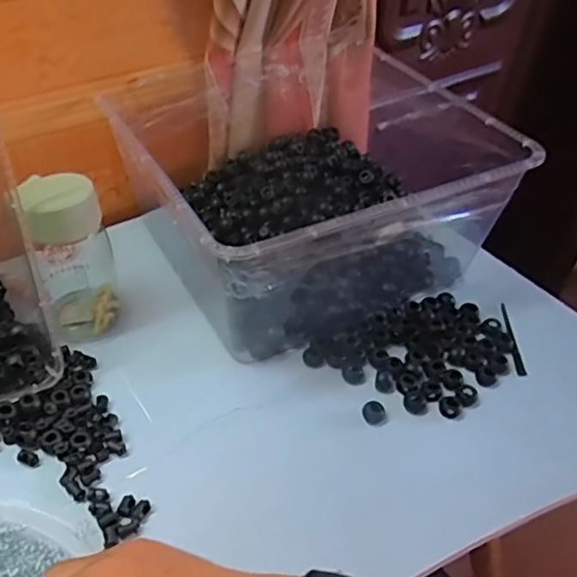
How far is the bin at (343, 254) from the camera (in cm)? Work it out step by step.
Endpoints: (184, 288), (544, 149)
Real size ≈ 38.3 cm
Apparent size = √((544 - 184)² + (288 - 149)²) = 386 px
Focal length ≈ 620 px
Distance from the camera = focal length × real size / apparent size = 620 × 38.3 / 386 = 61.5 cm
